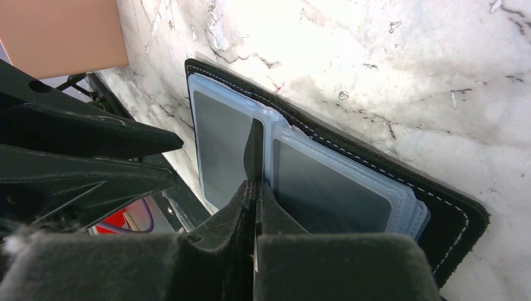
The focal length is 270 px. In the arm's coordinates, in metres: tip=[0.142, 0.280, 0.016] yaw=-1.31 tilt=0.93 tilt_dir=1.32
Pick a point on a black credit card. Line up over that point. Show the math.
Black credit card: pixel (253, 147)
Spot straight below the gripper: (265, 182)
Offset right in the picture ~ 0.004 m
Offset up in the picture ~ 0.026 m
Picture right, in the arm's axes = (cos(yaw), sin(yaw)) = (cos(-1.31), sin(-1.31)) = (0.258, -0.966)
Picture up, in the arm's axes = (-sin(yaw), cos(yaw)) = (0.966, 0.258)
Move = offset right * picture right + offset up * picture up = 0.004 * (0.258, -0.966) + 0.026 * (0.966, 0.258) = (0.026, 0.003) m
New position = tip + move = (0.142, 0.280) + (0.026, 0.003) = (0.168, 0.283) m
Distance to move = sqrt(0.026**2 + 0.003**2) = 0.026 m
Lined up before the move (within 0.02 m)? 0.026 >= 0.02, so no
